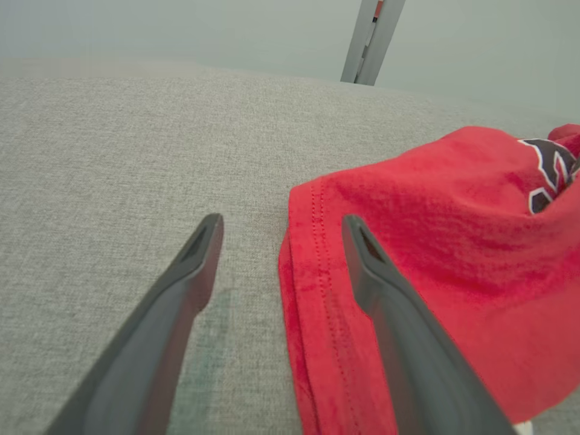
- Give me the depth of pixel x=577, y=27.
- 56.8 cm
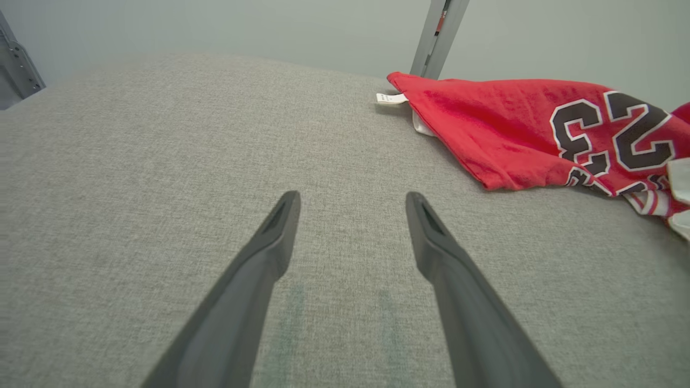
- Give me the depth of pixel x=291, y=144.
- 22.3 cm
